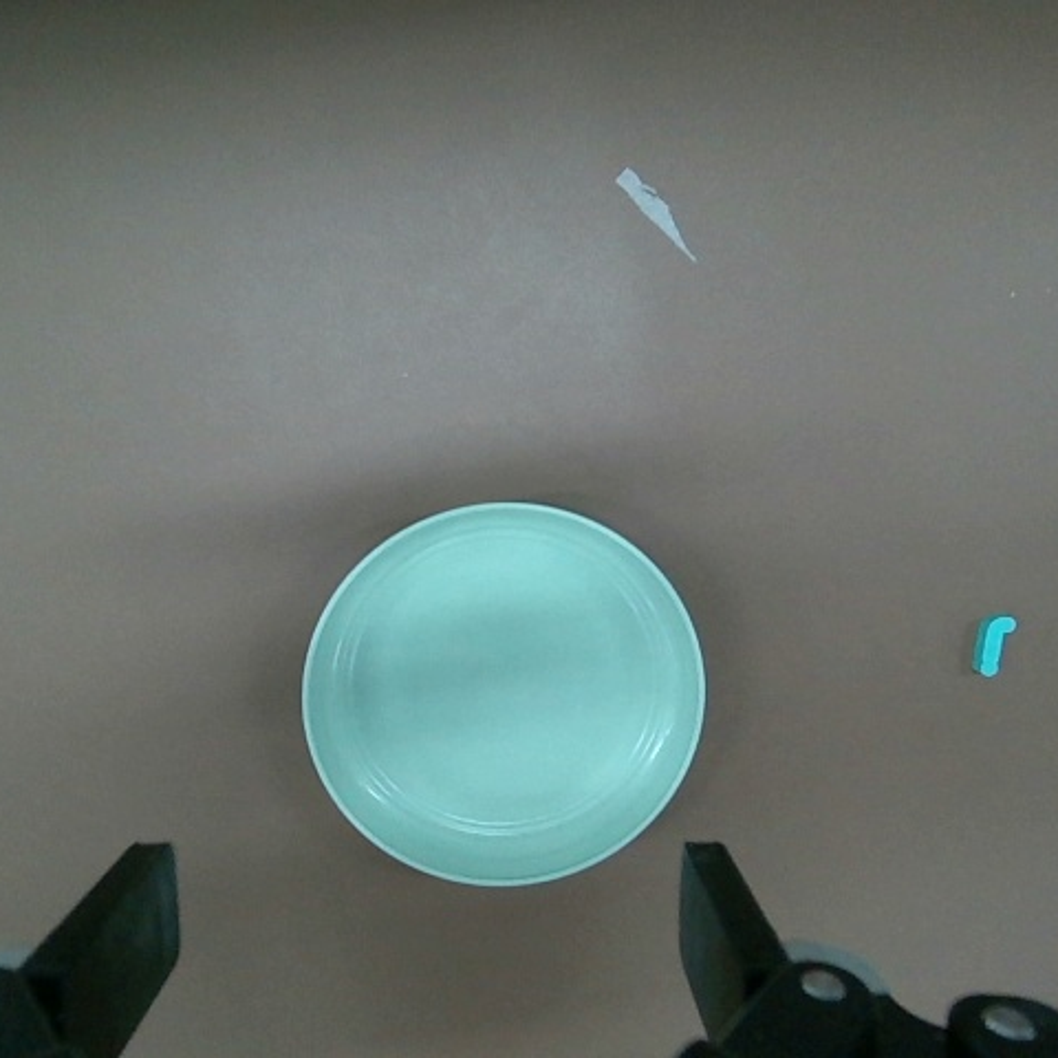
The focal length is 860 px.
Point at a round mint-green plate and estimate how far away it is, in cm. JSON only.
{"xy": [505, 677], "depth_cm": 44.1}
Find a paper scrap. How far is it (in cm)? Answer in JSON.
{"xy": [633, 186], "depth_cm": 40.5}
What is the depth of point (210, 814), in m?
0.452
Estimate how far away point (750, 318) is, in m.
0.417
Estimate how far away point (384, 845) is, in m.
0.429
